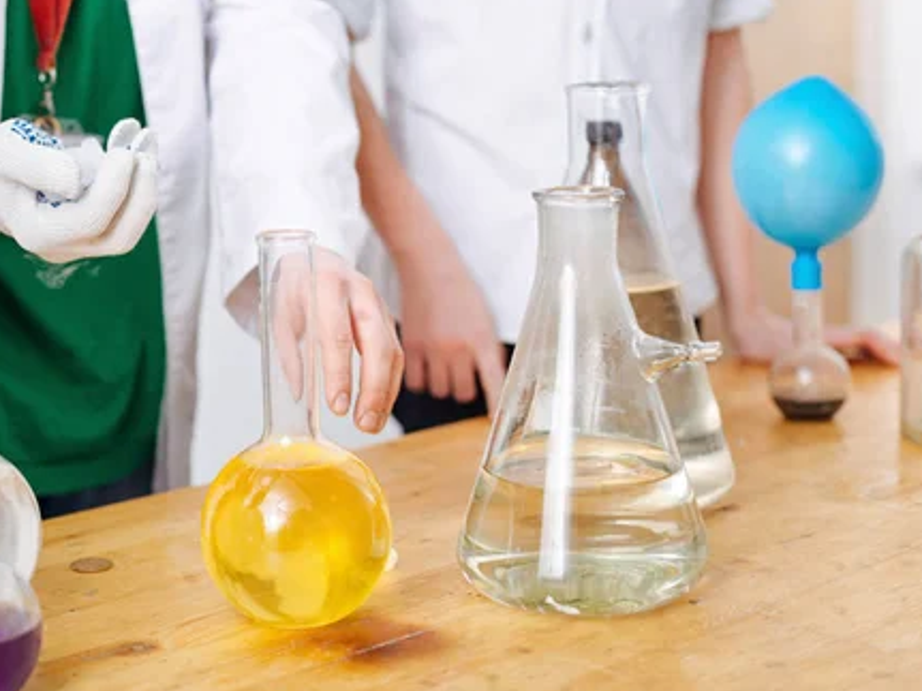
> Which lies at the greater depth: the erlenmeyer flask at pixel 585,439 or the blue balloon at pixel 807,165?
The blue balloon
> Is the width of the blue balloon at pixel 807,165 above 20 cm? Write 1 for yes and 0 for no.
0
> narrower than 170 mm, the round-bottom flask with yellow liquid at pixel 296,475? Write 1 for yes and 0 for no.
1
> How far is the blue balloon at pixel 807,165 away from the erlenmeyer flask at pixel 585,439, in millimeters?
457 mm
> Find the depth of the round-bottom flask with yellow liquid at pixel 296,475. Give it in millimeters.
1173 mm
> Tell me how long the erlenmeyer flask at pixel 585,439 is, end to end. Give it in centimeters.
22.9 cm
